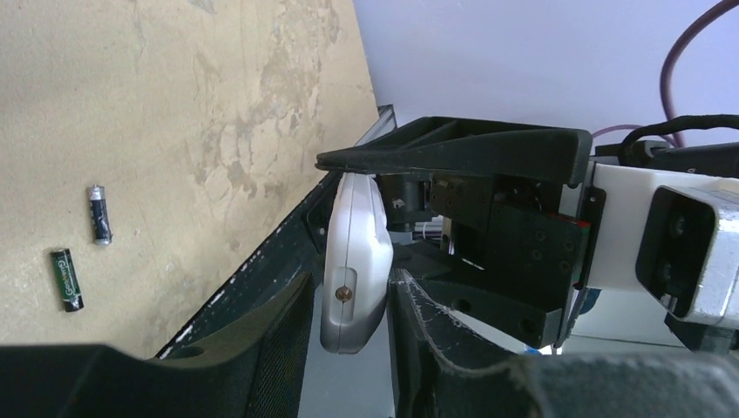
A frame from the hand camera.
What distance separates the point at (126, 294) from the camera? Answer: 29.0cm
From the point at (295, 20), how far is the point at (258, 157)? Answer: 20.4cm
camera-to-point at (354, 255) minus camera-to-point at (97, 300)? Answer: -15.7cm
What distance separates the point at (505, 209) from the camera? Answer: 19.3cm
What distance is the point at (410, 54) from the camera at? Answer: 70.6cm
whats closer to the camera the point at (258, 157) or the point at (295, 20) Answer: the point at (258, 157)
